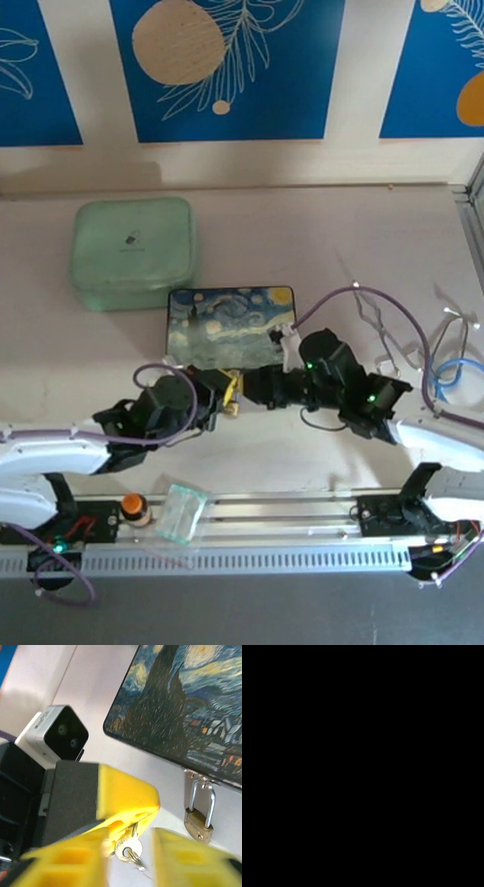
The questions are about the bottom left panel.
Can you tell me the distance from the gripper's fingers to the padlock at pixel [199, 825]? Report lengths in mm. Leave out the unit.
105
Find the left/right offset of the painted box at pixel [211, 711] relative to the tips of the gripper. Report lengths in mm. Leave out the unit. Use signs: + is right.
53
